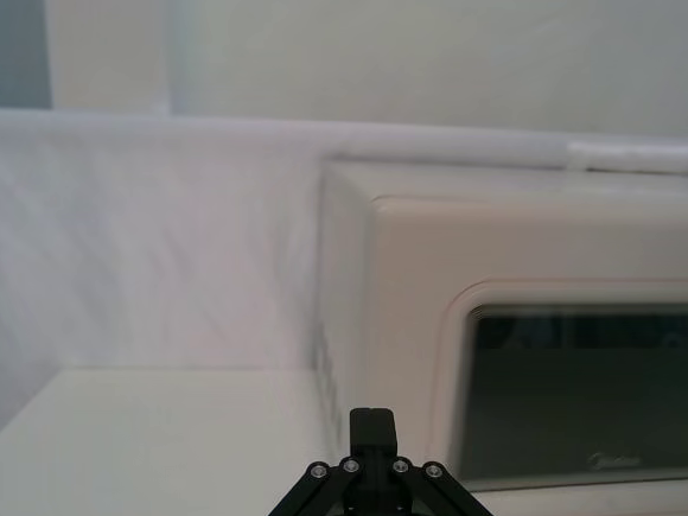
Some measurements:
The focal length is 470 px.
**I want to know how far the point at <425, 203> is from the camera. Roughly is fine.**
22 cm

**Compute the depth of the point at <553, 504> in camera coordinates. Roughly is fine.**
29 cm

**Which one's further back, the point at <611, 89> or the point at <142, 215>?**
the point at <611, 89>

**What distance is the point at <421, 32> from the camera at? Roughly is fine.**
59 cm

**Hey, which is nearer the camera, the point at <33, 180> or the point at <561, 74>?**
the point at <33, 180>

**I'm wondering how far the point at <553, 504> is from the point at <421, 32>. Roughly is fine.**
53 cm

